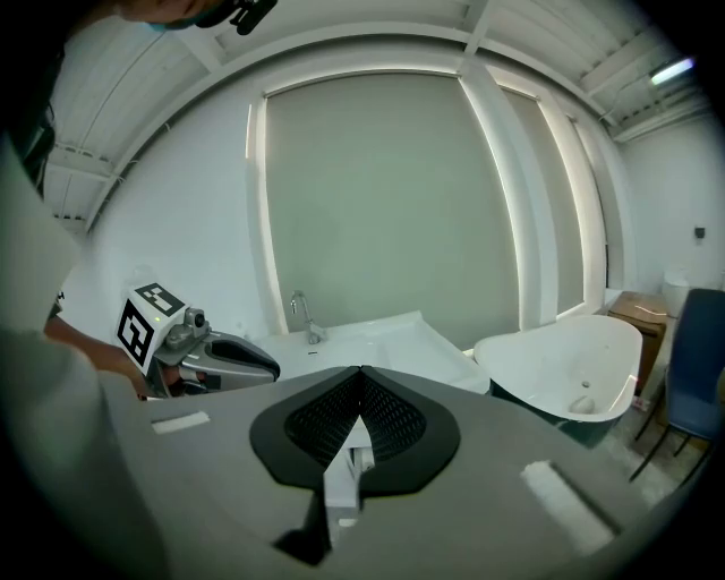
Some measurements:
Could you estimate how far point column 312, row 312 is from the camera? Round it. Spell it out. Ninety-five centimetres
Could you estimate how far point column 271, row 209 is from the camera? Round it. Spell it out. Eighty-nine centimetres
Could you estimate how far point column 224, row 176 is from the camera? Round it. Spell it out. Seventy-two centimetres
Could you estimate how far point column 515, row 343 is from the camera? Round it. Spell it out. Seventy-one centimetres
